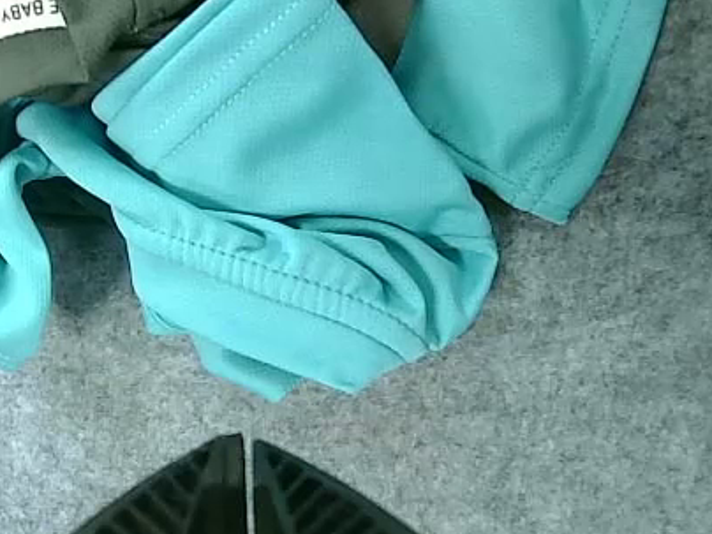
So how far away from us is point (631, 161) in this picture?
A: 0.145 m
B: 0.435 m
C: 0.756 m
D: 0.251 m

D

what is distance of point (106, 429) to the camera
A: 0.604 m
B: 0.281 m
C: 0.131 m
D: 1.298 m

B

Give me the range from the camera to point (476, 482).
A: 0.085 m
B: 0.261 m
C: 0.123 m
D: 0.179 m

B

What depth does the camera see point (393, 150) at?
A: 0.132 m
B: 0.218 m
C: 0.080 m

B

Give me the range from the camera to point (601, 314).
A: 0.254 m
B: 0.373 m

A

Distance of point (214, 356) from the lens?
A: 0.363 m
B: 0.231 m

B

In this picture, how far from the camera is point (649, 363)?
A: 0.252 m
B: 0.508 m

A

